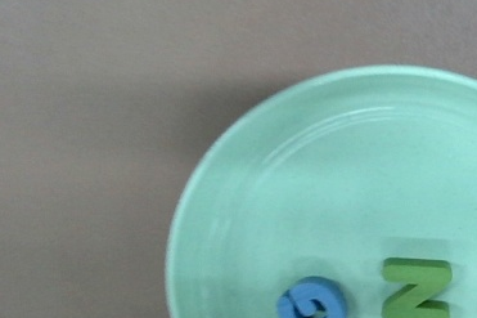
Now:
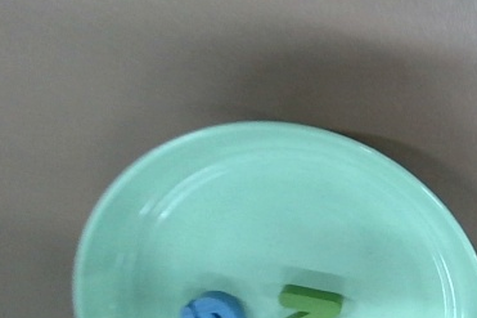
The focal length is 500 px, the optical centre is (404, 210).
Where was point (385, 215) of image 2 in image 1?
out of view
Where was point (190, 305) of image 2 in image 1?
[287, 294]
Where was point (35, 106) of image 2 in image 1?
[107, 102]
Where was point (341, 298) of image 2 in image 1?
[449, 264]
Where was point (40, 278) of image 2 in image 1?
[127, 288]
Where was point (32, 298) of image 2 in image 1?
[121, 310]
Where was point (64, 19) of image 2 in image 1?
[130, 4]
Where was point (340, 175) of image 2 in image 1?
[436, 126]
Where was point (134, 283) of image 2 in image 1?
[225, 278]
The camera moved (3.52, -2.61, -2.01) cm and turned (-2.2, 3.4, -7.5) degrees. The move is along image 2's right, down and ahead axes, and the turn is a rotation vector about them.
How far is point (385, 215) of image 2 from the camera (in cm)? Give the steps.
Same point in image 1: out of view, so can't triangulate
Estimated depth: about 23.4 cm
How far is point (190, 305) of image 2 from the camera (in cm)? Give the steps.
Same point in image 1: (287, 294)
Lens distortion: small
With the camera's turn undone = (287, 294) rotated by (2.2, -3.4, 7.5) degrees = (247, 258)
Disparity in x = 247 - 190 = 57 px
Pixels from centre = 247 - 404 = -157 px
Depth = (focal length * move right - pixels from centre * move ahead) / disparity = (500 * 3.52 - (-157) * (-2.01)) / 57 = (1760 - 315.57) / 57 = 1444.43 / 57 = 25.3 cm
